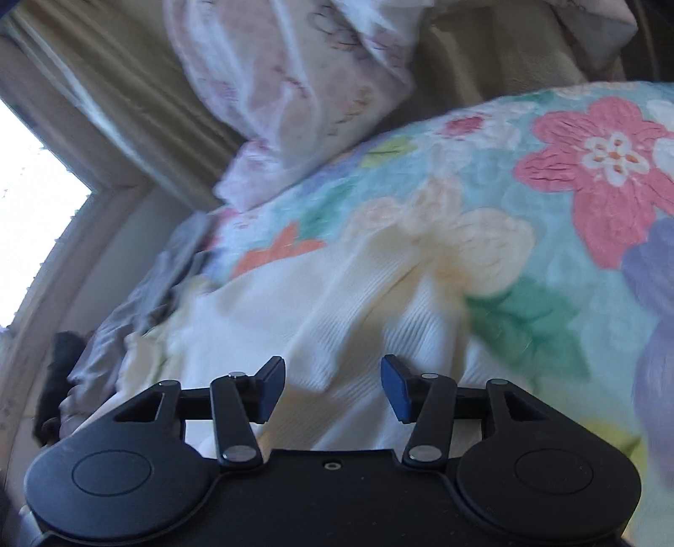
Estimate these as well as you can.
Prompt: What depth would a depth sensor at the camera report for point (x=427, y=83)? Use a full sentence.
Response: As far as I can tell, point (x=427, y=83) is 431 millimeters from the camera.

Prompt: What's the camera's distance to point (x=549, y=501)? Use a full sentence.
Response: The range from the camera to point (x=549, y=501) is 36 millimeters.

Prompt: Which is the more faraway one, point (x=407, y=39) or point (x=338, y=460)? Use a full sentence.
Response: Comparing how far point (x=407, y=39) and point (x=338, y=460) are from the camera, the farther is point (x=407, y=39).

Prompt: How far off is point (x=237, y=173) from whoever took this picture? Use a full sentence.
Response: The camera is separated from point (x=237, y=173) by 460 millimeters.

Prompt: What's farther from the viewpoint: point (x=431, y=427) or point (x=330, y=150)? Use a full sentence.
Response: Out of point (x=431, y=427) and point (x=330, y=150), the one further from the camera is point (x=330, y=150).

